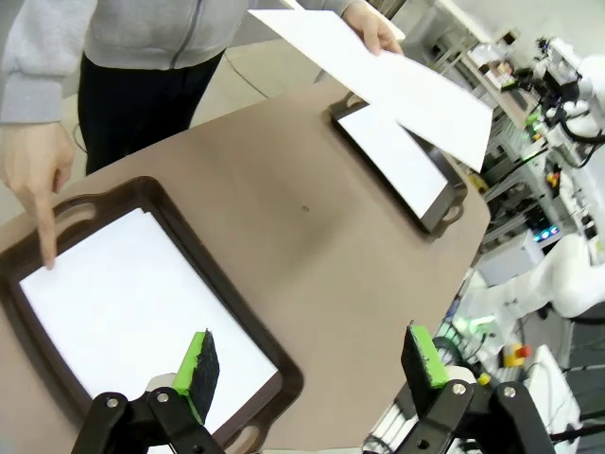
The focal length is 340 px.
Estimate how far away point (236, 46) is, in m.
2.232
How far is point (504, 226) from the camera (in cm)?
217.4
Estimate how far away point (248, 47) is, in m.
2.286
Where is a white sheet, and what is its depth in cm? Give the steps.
Pixel: (391, 148)
Endpoints: (358, 110), (434, 200)
Size in pixels = sqrt((434 - 358)**2 + (200 - 110)**2) = 118 px
True size ~ 30.1 cm
Depth = focal length * true size / size in pixels = 340 * 30.1 / 118 = 86.7 cm
